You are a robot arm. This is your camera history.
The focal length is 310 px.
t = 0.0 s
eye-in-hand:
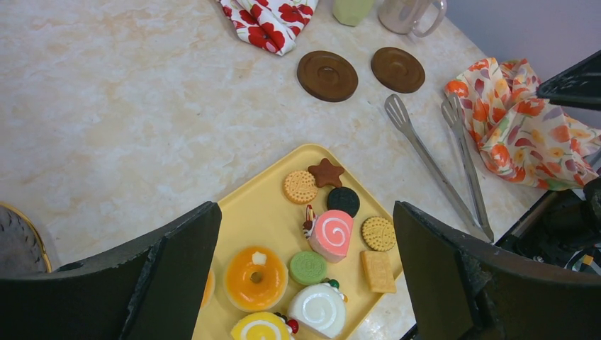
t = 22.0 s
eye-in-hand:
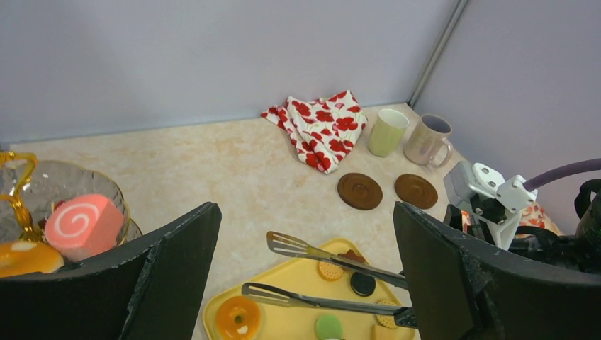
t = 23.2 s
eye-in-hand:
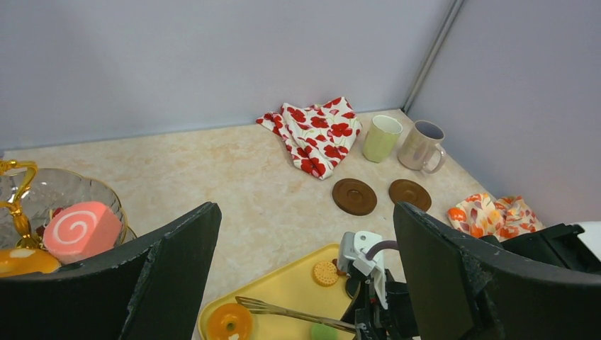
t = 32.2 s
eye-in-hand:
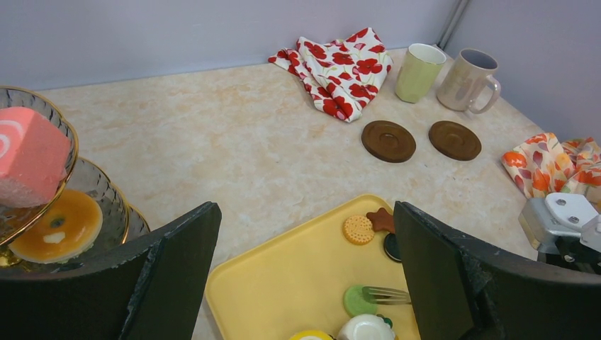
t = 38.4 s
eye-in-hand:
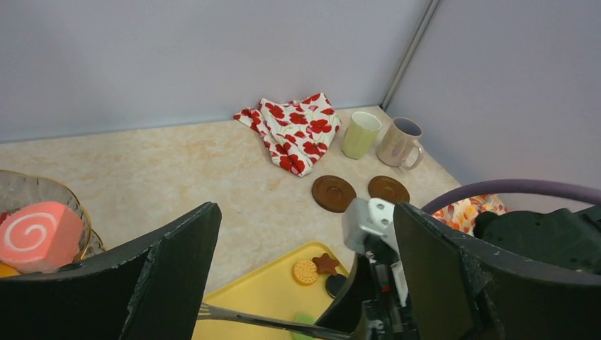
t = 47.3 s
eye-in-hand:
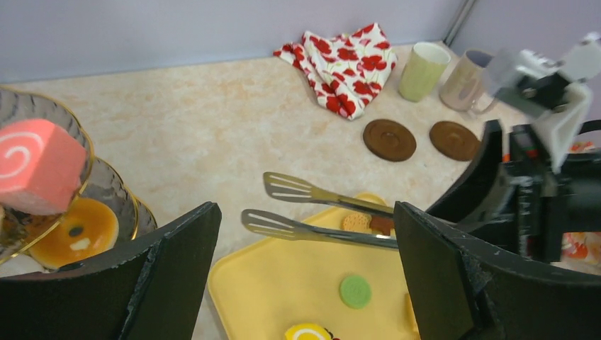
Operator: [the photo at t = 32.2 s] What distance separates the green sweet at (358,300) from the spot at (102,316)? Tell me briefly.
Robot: approx 381 mm
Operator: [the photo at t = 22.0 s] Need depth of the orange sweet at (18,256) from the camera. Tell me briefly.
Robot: Around 246 mm.
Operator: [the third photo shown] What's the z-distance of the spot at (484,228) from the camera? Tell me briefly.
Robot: It's 701 mm away.
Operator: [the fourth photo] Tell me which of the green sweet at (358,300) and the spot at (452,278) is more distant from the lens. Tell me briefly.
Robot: The green sweet at (358,300) sits farther back.
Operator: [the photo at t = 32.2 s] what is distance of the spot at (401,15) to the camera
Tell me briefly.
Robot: Around 844 mm.
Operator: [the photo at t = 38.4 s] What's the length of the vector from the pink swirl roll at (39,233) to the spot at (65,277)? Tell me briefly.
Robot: 259 mm or so.
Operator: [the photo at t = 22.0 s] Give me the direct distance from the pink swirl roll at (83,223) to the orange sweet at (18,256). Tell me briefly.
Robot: They're about 49 mm apart.
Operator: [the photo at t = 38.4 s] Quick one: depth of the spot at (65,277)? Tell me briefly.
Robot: Roughly 58 mm from the viewpoint.
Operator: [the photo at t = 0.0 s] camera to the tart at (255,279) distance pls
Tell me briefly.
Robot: It's about 337 mm away.
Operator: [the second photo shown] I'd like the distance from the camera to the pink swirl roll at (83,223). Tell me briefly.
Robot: Depth: 269 mm.
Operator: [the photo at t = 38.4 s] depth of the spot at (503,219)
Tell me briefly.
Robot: The camera is 207 mm from the spot at (503,219).
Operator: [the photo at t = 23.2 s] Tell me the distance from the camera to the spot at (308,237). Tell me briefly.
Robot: Roughly 634 mm.
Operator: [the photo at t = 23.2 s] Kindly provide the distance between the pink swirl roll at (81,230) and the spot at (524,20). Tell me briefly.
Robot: Roughly 1000 mm in a straight line.
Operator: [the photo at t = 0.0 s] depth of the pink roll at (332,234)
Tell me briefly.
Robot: Depth: 371 mm.
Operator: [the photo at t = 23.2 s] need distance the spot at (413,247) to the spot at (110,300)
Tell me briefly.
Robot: 103 mm
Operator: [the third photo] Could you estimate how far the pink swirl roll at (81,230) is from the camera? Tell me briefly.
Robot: About 273 mm from the camera.
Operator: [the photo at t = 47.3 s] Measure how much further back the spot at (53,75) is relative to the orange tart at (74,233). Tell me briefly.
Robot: The spot at (53,75) is farther by 326 mm.
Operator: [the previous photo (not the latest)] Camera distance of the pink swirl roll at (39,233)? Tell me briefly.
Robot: That's 249 mm.
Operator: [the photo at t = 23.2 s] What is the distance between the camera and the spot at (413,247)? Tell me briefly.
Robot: 123 mm or so.
